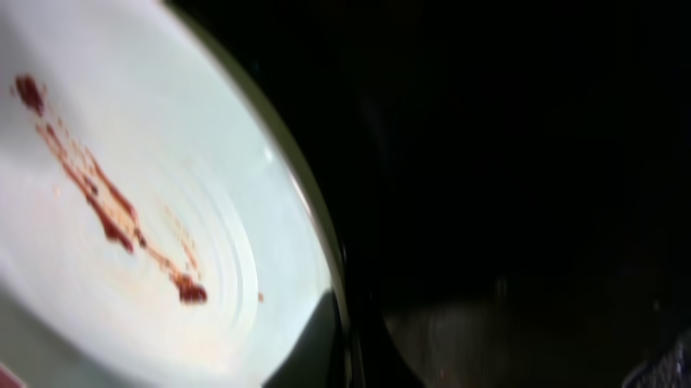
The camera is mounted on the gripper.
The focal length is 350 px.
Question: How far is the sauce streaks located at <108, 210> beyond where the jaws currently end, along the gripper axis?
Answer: ~2.9 centimeters

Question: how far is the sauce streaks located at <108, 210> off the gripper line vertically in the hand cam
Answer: 1.8 centimeters up

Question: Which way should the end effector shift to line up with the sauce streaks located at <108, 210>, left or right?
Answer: left

